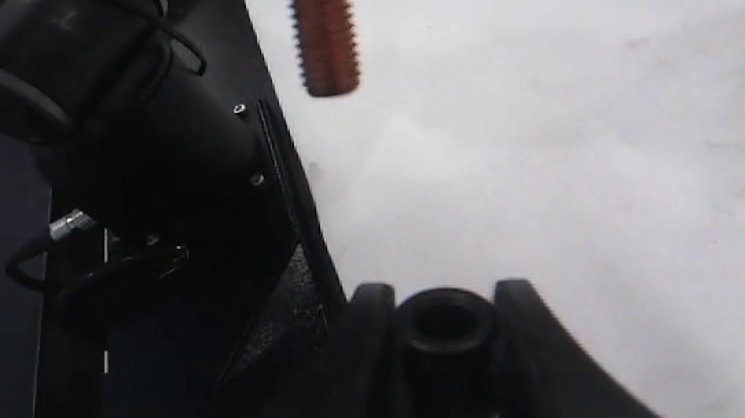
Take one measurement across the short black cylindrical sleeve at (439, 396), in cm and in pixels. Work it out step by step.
Physical span ≈ 1.5 cm
Opposite edges: (397, 396), (491, 396)
Span in pixels = 491 - 397 = 94 px
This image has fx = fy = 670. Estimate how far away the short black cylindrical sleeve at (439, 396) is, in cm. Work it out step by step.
Depth = focal length · physical span / span in pixels = 670 · 1.5 / 94 = 10.7 cm
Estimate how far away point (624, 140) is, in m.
0.338
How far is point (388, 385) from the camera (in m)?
0.104
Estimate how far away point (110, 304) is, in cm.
39.3
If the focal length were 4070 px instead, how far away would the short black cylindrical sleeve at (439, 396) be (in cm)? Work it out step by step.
Depth = focal length · physical span / span in pixels = 4070 · 1.5 / 94 = 64.9 cm
